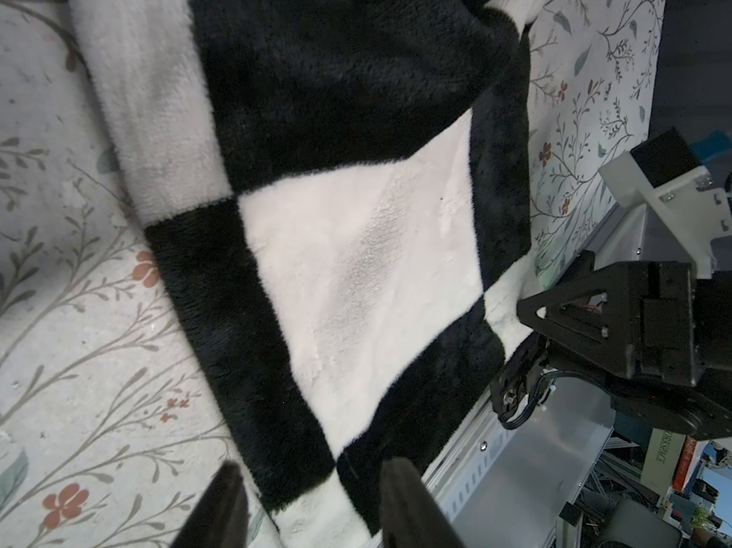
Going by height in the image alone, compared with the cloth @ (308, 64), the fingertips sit lower.
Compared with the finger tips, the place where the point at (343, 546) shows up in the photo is lower.
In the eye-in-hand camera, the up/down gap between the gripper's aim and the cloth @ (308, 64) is 8.6 centimetres up.
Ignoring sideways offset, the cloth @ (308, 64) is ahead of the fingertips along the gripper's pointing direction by 6.8 centimetres.
